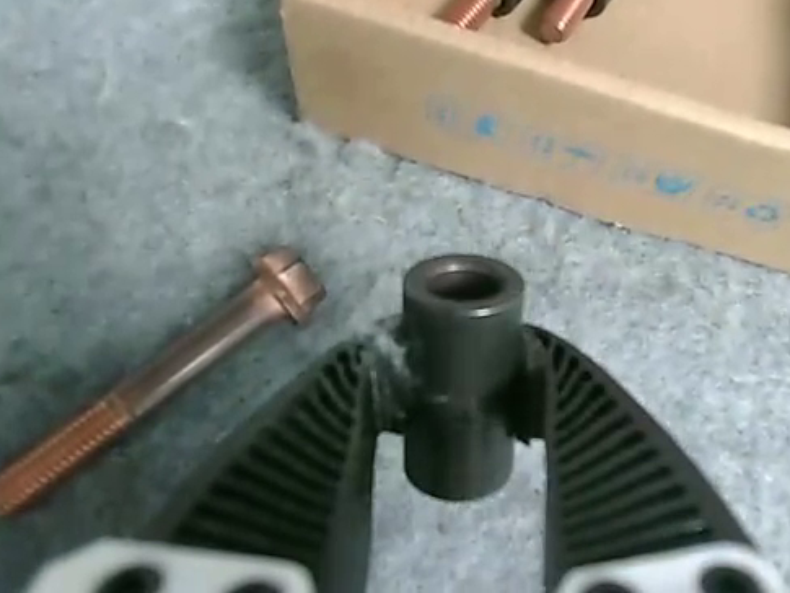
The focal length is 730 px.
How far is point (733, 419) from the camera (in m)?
0.173
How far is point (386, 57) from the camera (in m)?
0.154
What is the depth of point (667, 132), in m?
0.153
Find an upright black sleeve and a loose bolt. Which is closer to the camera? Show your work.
Upright black sleeve: at (460, 383), depth: about 10.9 cm
Loose bolt: at (155, 383), depth: about 15.1 cm
Depths: 10.9 < 15.1
Closer to the camera: upright black sleeve
